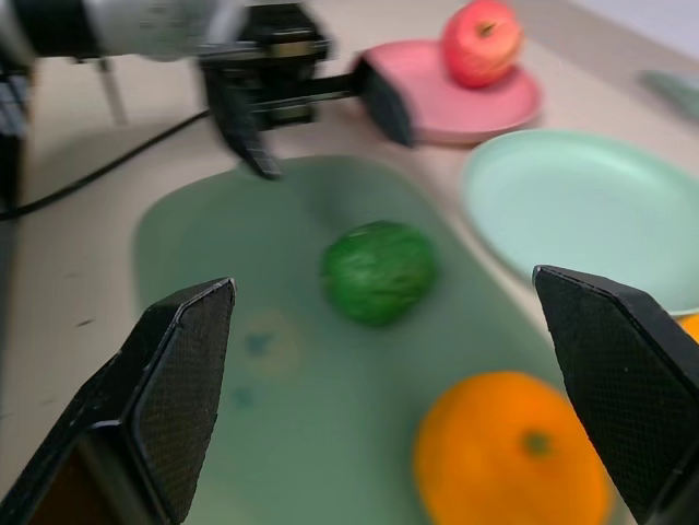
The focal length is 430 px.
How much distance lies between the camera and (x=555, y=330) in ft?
0.301

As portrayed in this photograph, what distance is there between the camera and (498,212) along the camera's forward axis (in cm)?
32.9

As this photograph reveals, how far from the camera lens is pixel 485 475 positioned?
15.5 cm

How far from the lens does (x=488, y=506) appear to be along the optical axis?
15.2cm

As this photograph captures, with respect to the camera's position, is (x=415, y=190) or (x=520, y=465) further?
(x=415, y=190)

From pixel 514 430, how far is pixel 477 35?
38.1cm

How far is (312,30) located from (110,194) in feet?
0.644

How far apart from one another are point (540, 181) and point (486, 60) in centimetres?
14.2

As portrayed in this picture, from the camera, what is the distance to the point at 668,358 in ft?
0.200

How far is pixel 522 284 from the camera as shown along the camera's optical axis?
0.283 metres

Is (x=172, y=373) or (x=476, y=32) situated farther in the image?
(x=476, y=32)

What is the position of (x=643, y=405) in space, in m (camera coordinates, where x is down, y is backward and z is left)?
(0.022, -0.065, -0.046)

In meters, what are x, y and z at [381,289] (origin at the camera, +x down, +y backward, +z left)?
(0.014, -0.225, -0.020)

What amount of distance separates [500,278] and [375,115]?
0.434 feet

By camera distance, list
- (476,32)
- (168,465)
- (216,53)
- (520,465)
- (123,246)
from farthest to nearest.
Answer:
1. (476,32)
2. (123,246)
3. (216,53)
4. (520,465)
5. (168,465)

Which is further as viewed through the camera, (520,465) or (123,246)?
(123,246)

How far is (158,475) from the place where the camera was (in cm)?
6.1

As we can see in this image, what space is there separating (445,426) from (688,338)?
0.123 m

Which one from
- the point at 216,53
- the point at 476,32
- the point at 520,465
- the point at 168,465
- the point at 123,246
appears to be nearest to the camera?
the point at 168,465

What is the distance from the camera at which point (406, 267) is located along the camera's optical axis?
23.3cm

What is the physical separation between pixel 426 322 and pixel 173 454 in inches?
8.29

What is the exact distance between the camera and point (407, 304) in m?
0.237

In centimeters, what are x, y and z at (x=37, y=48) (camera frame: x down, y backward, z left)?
(-12.5, -24.9, 17.9)
